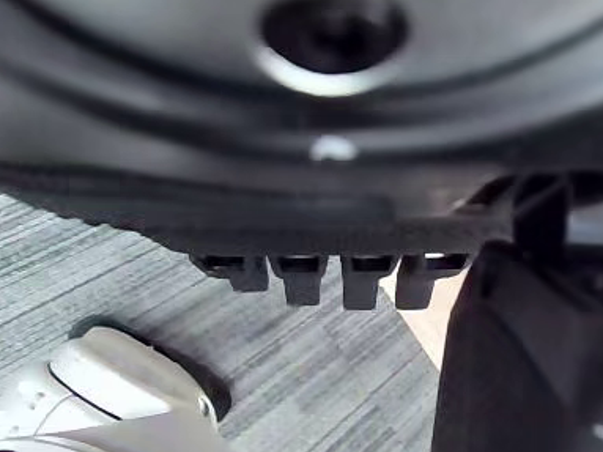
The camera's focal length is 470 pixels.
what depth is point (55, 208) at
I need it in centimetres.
6.9 centimetres

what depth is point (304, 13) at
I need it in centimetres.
4.6 centimetres

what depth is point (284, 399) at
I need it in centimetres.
59.3 centimetres

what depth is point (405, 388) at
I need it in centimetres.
65.4 centimetres

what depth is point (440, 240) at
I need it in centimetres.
8.3 centimetres

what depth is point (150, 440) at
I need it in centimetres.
14.4 centimetres

